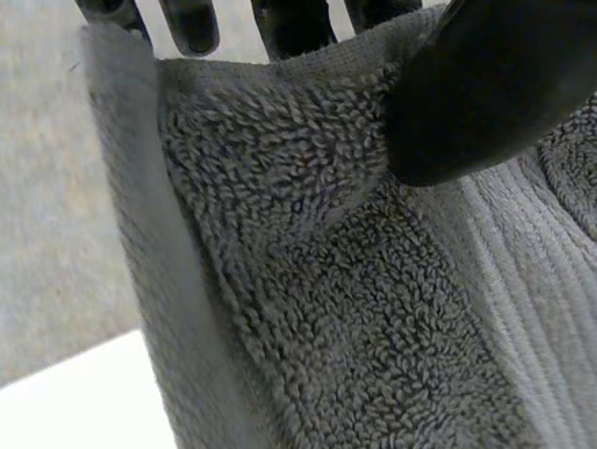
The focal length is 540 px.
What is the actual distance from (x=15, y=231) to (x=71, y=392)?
0.173m

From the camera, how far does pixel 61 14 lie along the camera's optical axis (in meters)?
0.540

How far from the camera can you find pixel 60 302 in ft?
1.874

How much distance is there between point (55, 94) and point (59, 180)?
0.085m

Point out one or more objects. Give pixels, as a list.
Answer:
- ribbed band (556, 321)

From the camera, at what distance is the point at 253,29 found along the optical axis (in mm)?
609

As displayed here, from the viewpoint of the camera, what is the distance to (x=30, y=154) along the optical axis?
1.790ft

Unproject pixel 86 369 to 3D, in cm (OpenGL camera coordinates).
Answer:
(-19.8, -13.6, -52.9)

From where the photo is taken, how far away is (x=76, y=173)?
562mm

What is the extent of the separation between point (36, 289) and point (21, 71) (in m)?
0.214

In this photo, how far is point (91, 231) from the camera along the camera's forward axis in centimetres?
57.3

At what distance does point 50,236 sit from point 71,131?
10.7 cm

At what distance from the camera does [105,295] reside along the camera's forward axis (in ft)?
1.920

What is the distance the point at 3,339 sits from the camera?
55.7 cm

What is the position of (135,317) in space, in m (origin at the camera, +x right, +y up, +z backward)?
(-0.174, -0.100, -0.598)
